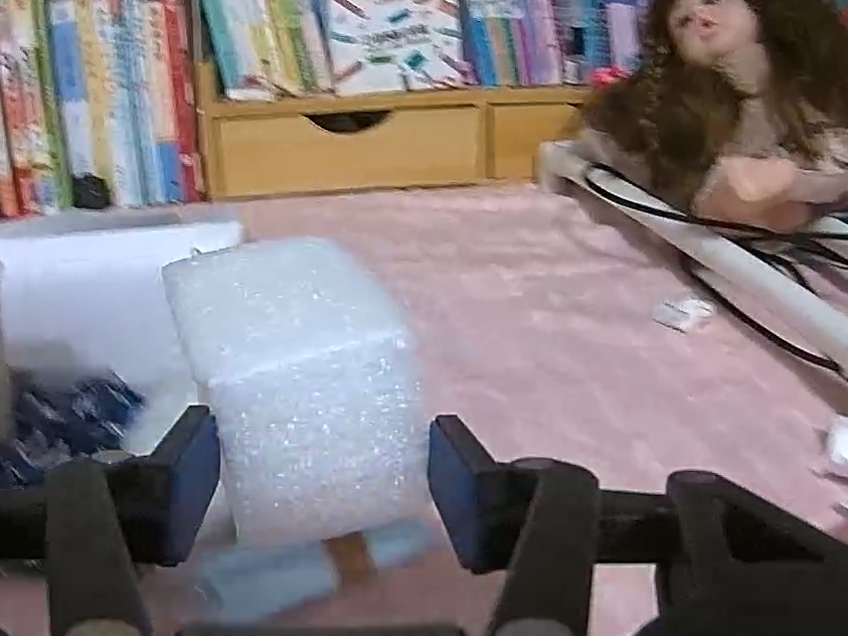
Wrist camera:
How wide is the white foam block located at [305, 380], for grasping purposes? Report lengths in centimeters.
~3.8 centimeters
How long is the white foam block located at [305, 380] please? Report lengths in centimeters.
~6.3 centimeters
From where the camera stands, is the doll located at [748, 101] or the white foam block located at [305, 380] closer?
the white foam block
